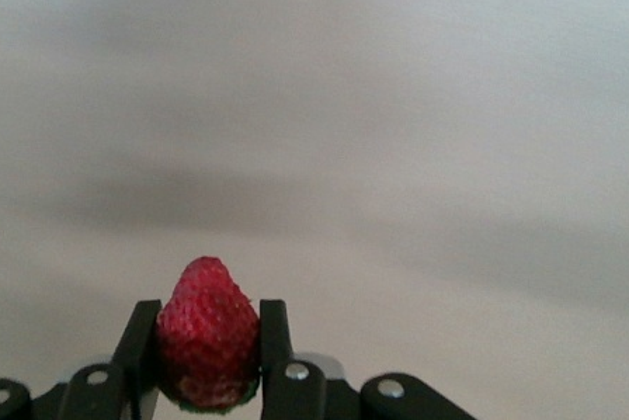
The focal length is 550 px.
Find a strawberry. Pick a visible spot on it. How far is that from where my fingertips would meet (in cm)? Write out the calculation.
Where the fingertips would meet: pixel (210, 329), depth ≈ 16.4 cm
Strawberry: pixel (207, 326), depth ≈ 13.1 cm
Ahead = object depth − fingertip depth = 13.1 − 16.4 = -3.3 cm
Right of the fingertips ≈ 0.1 cm
Down from the fingertips ≈ -1.3 cm
Total distance = √(ahead² + right² + down²) = √((-3.3)² + 0.1² + (-1.3)²) = 3.5 cm
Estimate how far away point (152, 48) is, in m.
0.25
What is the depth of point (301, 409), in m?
0.10
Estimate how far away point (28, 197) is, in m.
0.28
